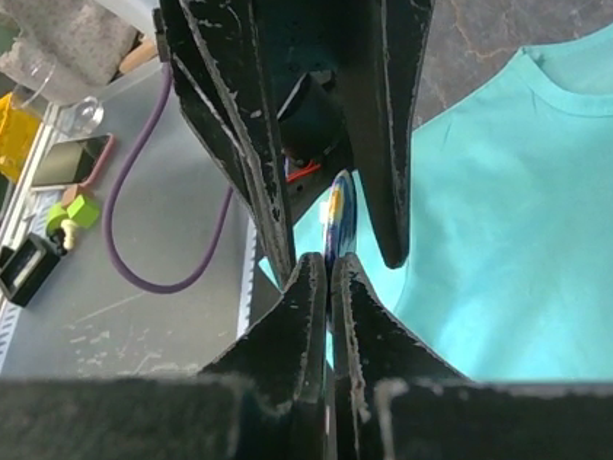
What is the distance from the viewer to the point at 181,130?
2.394 feet

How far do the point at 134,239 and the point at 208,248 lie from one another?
142mm

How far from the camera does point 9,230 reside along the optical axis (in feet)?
2.803

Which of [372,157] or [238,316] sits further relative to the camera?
[238,316]

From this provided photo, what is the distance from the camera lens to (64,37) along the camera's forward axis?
0.856m

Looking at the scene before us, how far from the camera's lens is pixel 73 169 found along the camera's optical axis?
0.815 metres

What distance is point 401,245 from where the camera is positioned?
0.183 metres

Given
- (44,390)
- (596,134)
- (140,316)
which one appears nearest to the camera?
(44,390)

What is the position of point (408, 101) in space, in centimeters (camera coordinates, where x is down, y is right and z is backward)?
(-3.5, 2.8, -17.0)

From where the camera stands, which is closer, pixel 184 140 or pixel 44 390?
pixel 44 390

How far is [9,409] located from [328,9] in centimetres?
15.7

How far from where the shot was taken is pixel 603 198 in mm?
377

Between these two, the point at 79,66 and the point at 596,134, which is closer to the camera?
the point at 596,134

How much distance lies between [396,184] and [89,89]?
0.815 metres

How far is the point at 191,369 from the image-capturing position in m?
0.525

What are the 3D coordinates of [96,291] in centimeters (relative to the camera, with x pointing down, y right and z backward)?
(6.3, -21.5, -66.6)

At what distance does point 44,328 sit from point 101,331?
105 millimetres

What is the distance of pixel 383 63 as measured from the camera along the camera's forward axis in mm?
165

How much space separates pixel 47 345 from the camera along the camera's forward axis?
2.201 ft

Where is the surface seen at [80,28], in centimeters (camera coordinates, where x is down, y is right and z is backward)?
(-27.8, -30.9, -86.2)

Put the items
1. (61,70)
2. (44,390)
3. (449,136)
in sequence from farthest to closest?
(61,70) → (449,136) → (44,390)

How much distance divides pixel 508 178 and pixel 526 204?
2.7cm

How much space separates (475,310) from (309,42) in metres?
0.258
